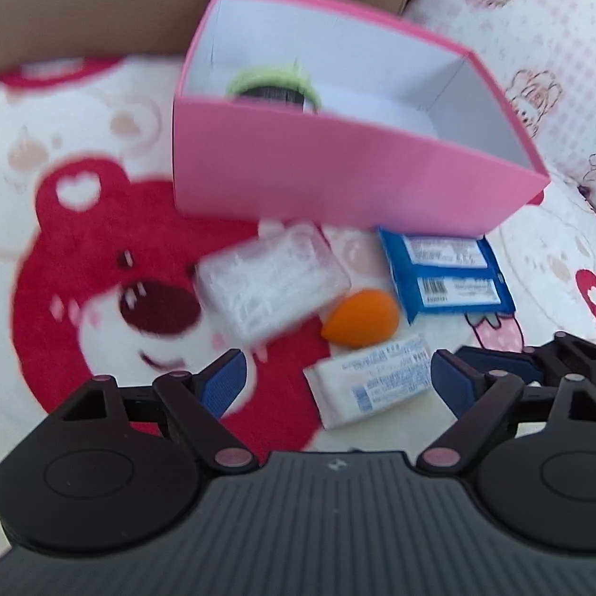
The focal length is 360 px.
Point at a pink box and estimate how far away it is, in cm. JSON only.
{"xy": [415, 143], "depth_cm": 20.5}
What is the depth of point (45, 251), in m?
0.187
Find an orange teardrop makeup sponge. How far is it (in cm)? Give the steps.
Location: (367, 318)
Endpoints: (321, 331), (399, 308)
Span in pixels = √((399 - 321)² + (331 - 308)²) = 81 px
Real span ≈ 5.5 cm
Distance = focal length × real span / span in pixels = 360 × 5.5 / 81 = 24.4 cm
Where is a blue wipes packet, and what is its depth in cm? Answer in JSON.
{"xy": [438, 273], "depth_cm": 28.0}
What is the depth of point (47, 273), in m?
0.182
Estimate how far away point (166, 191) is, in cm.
24.7
